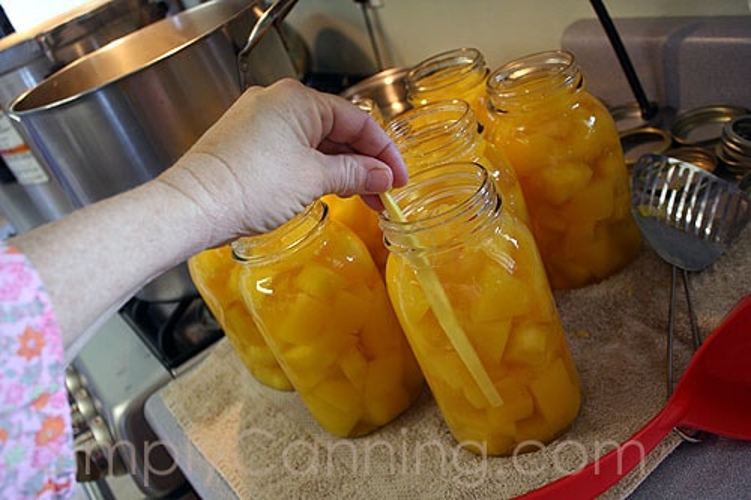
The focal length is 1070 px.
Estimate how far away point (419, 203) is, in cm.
68.4
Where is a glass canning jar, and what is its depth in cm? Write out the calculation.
Location: (482, 311)
Opposite edges: (425, 170), (527, 443)
Span in the image = √((527 − 425)² + (443 − 170)²) = 291 px
True span ≈ 17.8 cm
Distance = focal length × true span / span in the image = 1070 × 17.8 / 291 = 65.5 cm
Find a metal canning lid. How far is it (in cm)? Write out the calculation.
Location: (643, 143)
Opposite edges: (624, 147), (670, 137)
Span in the image = √((670 − 624)² + (147 − 137)²) = 47 px
True span ≈ 3.9 cm
Distance = focal length × true span / span in the image = 1070 × 3.9 / 47 = 88.8 cm
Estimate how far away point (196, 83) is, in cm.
84.1
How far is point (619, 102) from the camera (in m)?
0.896
